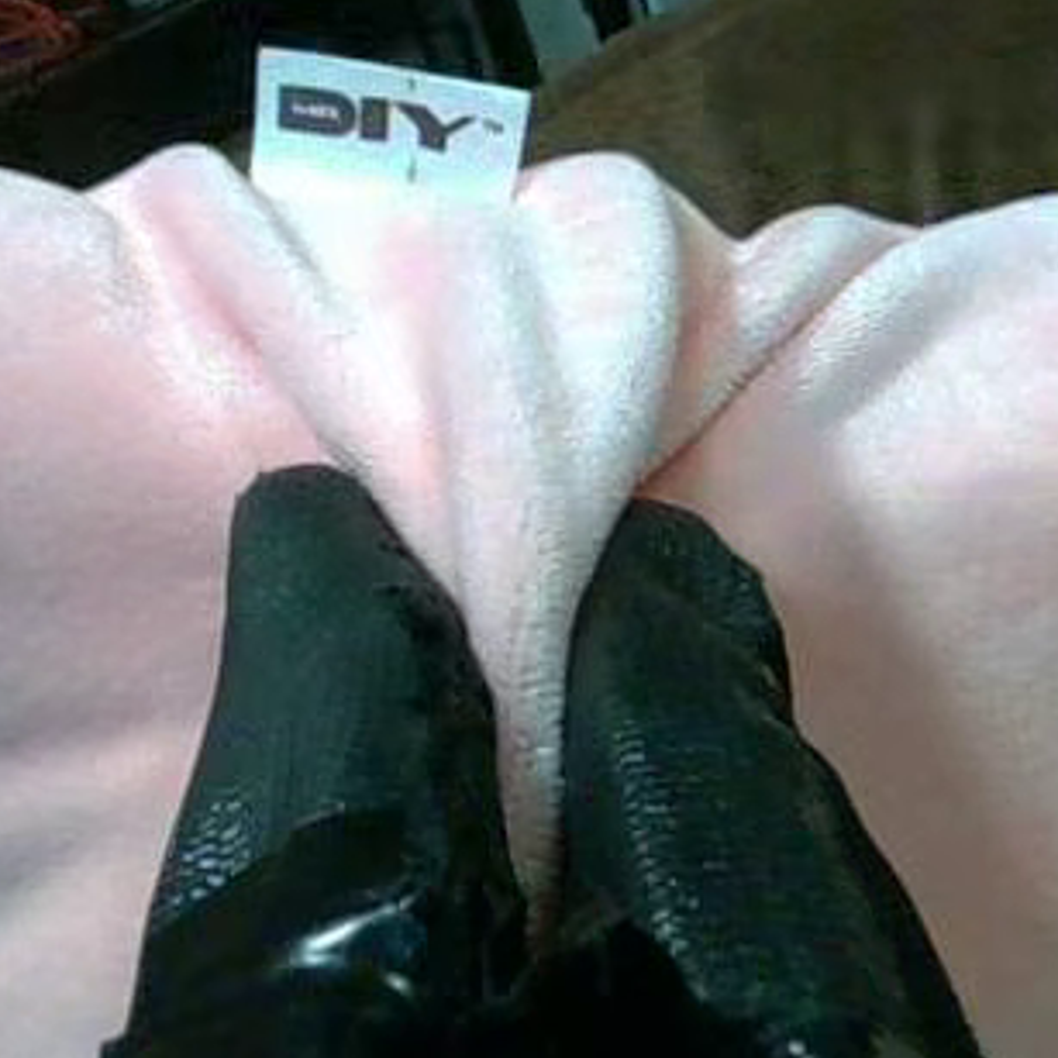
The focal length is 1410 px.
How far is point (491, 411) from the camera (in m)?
0.090
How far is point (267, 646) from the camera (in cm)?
7.1
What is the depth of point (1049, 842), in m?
0.102
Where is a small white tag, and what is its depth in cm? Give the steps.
Location: (346, 125)
Opposite edges: (258, 120), (522, 141)
Size in pixels = √((522 - 258)² + (141 - 120)²) = 265 px
Physical size ≈ 2.4 cm
Depth = focal length · physical size / size in pixels = 1410 · 2.4 / 265 = 12.8 cm
